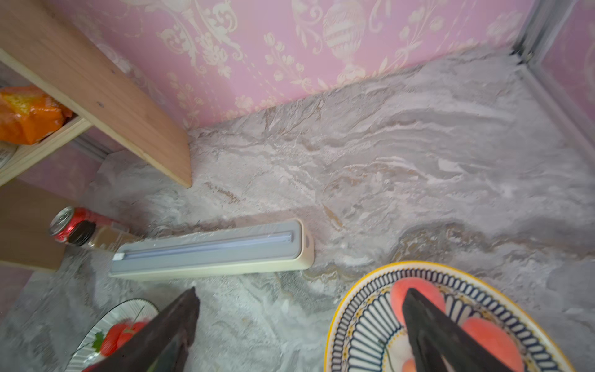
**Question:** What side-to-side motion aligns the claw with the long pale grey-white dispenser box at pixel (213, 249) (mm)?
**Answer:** Laterally, the long pale grey-white dispenser box at pixel (213, 249) lies away from the gripper tips by 127 mm to the left.

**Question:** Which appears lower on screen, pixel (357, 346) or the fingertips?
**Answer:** In the image, pixel (357, 346) appears lower than the fingertips.

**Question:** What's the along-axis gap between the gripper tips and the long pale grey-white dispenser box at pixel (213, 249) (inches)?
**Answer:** Looking down the gripper's axis, the fingertips are behind the long pale grey-white dispenser box at pixel (213, 249) by 6.7 in.

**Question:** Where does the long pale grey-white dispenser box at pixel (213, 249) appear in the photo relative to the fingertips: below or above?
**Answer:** In the photo, the long pale grey-white dispenser box at pixel (213, 249) is above the fingertips.

